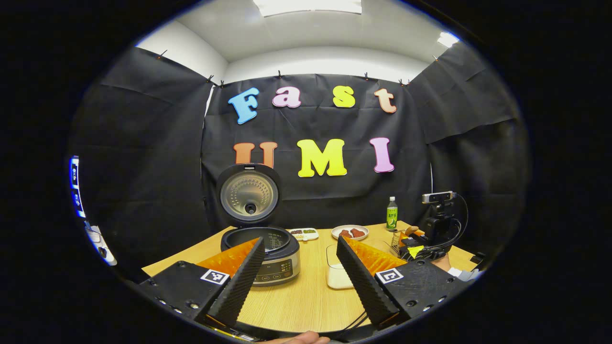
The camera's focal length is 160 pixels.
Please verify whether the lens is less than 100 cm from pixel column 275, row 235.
Yes
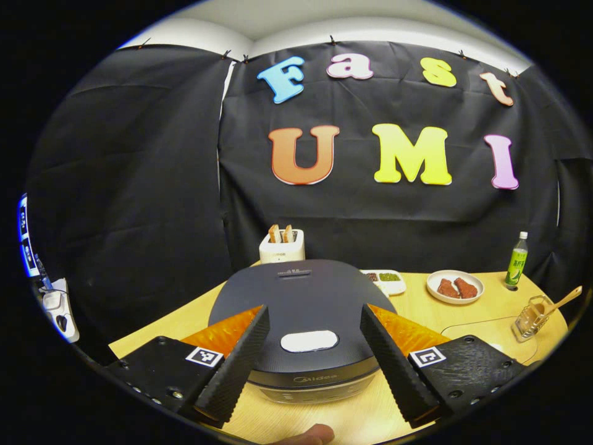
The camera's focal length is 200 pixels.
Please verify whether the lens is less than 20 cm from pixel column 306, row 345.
Yes
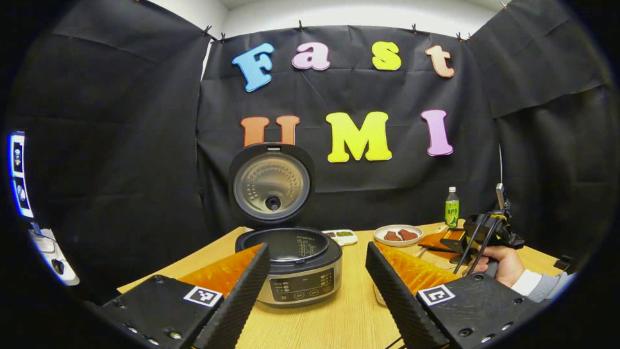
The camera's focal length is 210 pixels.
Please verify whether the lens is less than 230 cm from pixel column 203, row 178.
Yes
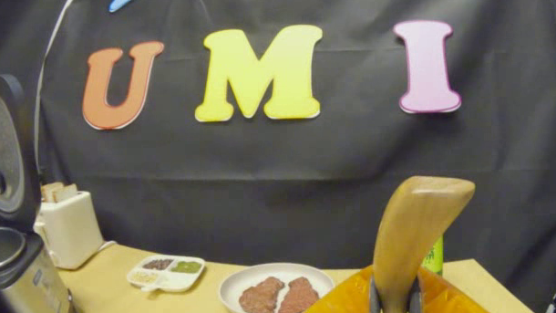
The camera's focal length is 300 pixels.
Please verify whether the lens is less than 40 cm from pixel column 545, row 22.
No
